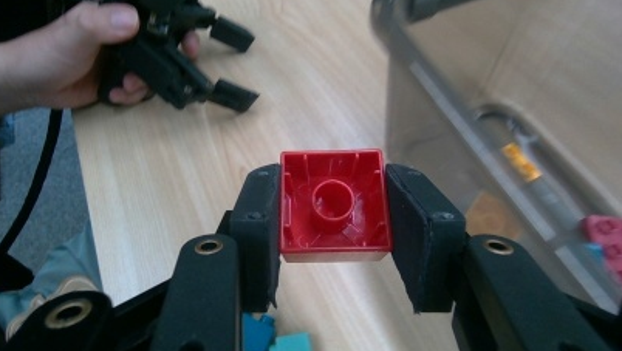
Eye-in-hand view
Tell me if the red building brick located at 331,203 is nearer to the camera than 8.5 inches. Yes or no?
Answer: yes
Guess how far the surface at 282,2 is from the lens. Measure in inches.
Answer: about 15 inches
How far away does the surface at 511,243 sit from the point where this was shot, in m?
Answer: about 0.07 meters
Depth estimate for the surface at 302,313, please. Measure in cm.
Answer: about 22 centimeters
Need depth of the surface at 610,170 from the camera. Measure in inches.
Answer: about 10 inches
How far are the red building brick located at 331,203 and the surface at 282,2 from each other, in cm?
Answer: about 35 centimeters
